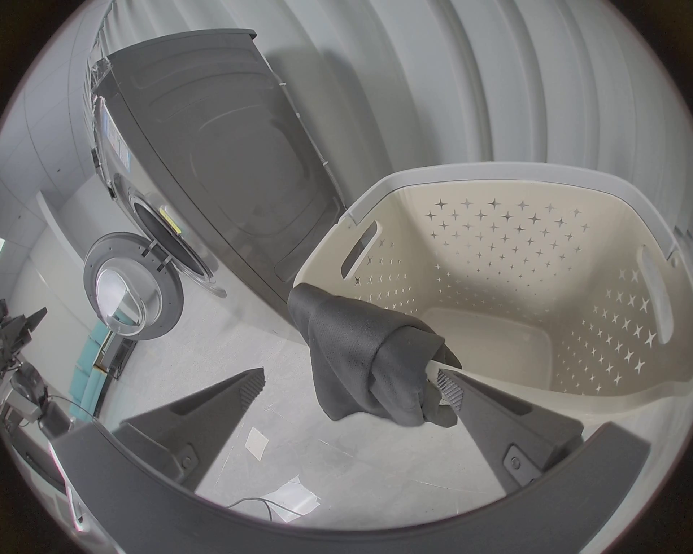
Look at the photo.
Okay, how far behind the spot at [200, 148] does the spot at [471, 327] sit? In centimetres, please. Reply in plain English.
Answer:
The spot at [471, 327] is 16.6 cm farther back.
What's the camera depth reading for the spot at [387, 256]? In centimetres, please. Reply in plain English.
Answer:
The spot at [387, 256] sits about 30.3 cm away.
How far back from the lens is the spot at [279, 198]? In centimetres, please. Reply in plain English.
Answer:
Looks like 36.5 cm.
